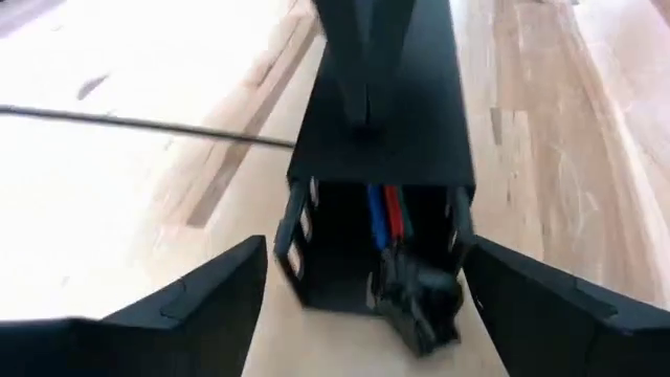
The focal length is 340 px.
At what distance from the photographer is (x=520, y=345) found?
3.06 inches

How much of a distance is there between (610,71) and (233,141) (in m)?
0.215

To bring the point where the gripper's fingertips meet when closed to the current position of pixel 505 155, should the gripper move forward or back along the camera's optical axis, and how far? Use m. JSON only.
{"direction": "forward", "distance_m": 0.047}

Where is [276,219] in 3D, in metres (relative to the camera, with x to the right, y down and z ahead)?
(-0.027, 0.012, 0.148)

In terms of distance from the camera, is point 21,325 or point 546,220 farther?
point 546,220

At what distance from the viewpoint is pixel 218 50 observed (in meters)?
0.250

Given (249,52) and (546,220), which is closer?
(546,220)

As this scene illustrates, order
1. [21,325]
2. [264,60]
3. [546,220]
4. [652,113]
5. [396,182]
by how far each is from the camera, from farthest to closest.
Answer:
[264,60] → [652,113] → [546,220] → [396,182] → [21,325]

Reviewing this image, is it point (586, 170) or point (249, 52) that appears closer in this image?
point (586, 170)

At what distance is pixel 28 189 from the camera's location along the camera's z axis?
170 millimetres

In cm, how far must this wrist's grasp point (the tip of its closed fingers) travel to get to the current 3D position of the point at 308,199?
2.6

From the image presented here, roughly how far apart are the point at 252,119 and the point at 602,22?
0.241m

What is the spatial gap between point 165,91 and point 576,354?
9.63 inches

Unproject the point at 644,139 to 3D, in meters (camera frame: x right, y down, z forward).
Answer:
(0.142, -0.024, 0.155)

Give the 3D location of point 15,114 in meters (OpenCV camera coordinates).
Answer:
(-0.205, -0.049, 0.214)

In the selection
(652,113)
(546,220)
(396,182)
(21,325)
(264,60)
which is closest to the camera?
(21,325)

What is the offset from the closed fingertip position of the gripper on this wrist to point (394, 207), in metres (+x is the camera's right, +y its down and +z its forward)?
(0.009, -0.014, 0.005)

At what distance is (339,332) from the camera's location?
0.359 feet

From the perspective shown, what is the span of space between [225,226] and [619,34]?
10.44 inches

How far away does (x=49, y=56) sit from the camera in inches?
10.36

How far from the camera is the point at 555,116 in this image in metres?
0.171

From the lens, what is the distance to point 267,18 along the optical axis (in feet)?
0.895

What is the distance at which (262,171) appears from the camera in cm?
16.8

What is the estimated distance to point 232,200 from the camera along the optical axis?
0.517 feet

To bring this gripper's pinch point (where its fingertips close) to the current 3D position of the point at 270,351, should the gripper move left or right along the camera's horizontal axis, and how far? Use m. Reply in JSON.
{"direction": "left", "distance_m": 0.031}

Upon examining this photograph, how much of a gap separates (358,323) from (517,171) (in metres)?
0.098

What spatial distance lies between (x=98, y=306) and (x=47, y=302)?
20 millimetres
